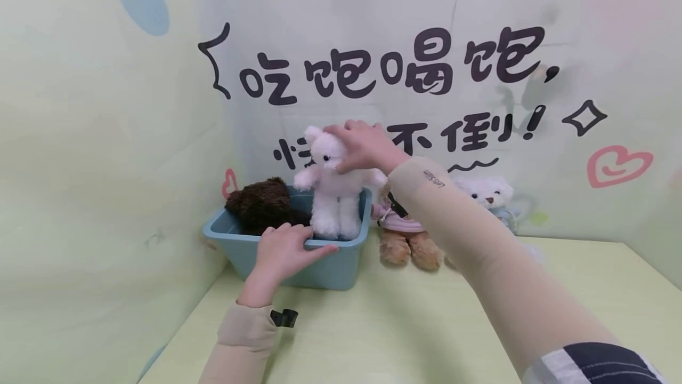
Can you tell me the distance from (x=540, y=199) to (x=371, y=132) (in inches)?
20.08

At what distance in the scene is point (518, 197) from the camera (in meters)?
0.657

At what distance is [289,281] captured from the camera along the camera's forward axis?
1.859 ft

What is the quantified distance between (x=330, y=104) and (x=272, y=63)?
5.76 inches

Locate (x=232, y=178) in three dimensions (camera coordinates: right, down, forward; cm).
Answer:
(-27.9, -2.9, 60.4)

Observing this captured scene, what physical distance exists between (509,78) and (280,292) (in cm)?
69.5

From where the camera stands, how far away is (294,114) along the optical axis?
592 millimetres

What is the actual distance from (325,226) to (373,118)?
0.972ft

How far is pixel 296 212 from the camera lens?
665 millimetres

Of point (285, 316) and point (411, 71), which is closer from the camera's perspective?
point (285, 316)

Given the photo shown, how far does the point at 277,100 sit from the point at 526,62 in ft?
1.697

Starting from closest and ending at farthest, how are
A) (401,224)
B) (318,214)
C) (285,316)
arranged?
(285,316) → (318,214) → (401,224)

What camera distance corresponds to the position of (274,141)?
0.631 metres

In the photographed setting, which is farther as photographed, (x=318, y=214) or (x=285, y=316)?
(x=318, y=214)

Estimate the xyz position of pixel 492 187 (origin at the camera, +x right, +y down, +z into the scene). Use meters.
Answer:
(0.339, -0.007, 0.608)

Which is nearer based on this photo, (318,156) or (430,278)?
(318,156)

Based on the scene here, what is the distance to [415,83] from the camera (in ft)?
1.777

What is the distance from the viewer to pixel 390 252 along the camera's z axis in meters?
0.587

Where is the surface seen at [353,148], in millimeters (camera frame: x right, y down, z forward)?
(5, -79, 442)

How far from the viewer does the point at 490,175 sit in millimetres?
640

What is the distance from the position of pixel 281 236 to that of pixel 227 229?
0.634ft

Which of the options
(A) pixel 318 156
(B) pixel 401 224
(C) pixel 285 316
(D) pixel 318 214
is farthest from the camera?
(B) pixel 401 224

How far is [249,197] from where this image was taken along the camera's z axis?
1.825 ft
